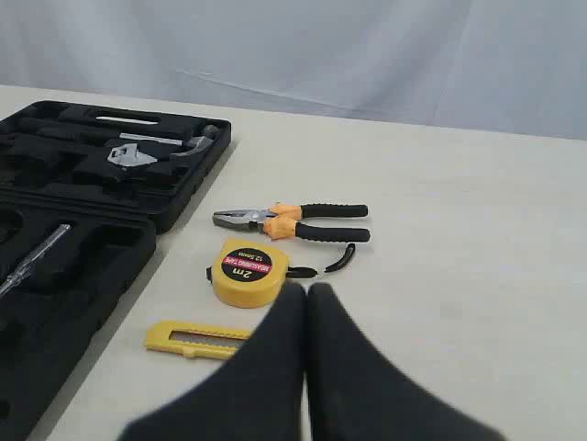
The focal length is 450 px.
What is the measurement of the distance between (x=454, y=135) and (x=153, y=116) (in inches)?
15.94

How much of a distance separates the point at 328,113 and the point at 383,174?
0.565 metres

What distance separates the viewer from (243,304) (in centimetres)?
34.7

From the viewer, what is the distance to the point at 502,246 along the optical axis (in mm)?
427

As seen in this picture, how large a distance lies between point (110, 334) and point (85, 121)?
0.316 meters

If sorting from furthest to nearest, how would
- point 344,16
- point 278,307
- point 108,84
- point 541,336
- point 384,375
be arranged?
point 108,84 > point 344,16 > point 541,336 > point 278,307 > point 384,375

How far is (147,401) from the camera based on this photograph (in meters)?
0.284

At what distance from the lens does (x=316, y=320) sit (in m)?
0.095

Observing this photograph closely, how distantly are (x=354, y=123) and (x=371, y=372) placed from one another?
602 millimetres

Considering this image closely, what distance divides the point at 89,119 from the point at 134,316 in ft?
1.007

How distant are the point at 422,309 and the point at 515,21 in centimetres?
76.9

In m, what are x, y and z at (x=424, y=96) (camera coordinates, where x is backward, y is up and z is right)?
(-1.029, 0.239, 0.298)

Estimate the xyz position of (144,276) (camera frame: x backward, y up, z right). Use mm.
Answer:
(-374, -61, -122)

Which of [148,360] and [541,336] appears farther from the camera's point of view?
[541,336]

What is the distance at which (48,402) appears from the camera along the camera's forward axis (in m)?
0.279

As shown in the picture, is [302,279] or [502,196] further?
[502,196]

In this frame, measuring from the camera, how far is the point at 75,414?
27.6 centimetres

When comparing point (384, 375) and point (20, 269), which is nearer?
point (384, 375)

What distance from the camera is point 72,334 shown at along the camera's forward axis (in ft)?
0.991

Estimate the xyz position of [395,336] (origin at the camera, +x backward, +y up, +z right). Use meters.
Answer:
(-0.331, -0.098, 0.075)

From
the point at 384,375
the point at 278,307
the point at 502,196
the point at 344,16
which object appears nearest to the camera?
the point at 384,375

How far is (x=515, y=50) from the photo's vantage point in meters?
0.925

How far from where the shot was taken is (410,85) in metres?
1.019
